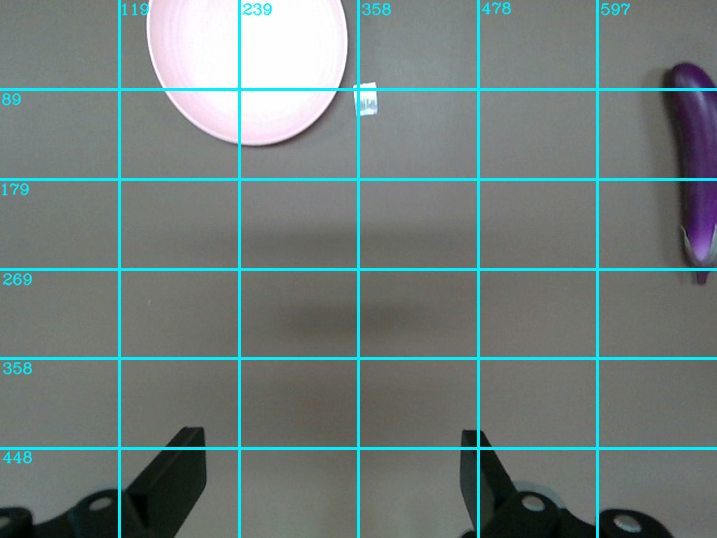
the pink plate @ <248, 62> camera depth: 0.449 m.
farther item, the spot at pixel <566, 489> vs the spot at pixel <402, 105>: The spot at pixel <566, 489>.
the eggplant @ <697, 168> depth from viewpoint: 0.461 m.
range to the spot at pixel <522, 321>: 0.532 m.
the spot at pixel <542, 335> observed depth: 0.537 m.
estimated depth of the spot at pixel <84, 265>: 0.510 m.
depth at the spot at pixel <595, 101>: 0.467 m.
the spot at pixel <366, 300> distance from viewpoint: 0.524 m.
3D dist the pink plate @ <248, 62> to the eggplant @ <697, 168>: 0.490 m.
